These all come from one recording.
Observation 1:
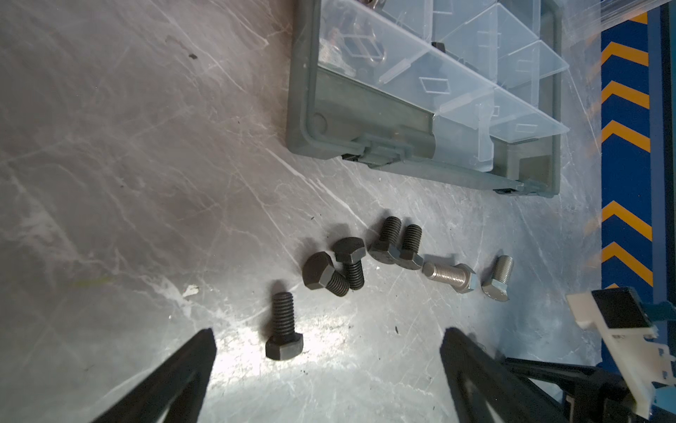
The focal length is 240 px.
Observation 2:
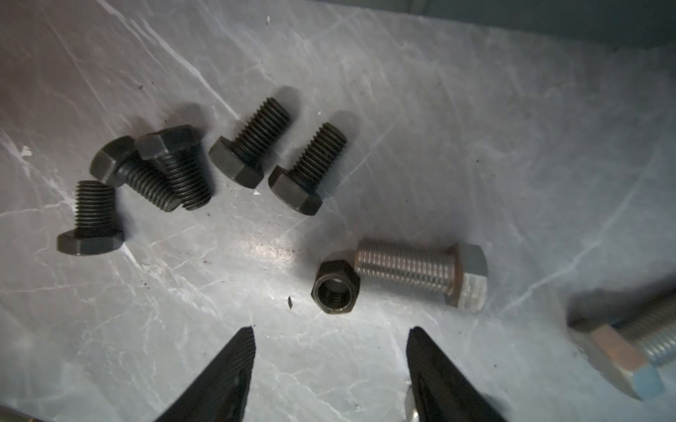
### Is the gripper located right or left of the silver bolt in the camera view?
Left.

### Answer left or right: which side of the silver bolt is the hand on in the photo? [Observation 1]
Left.

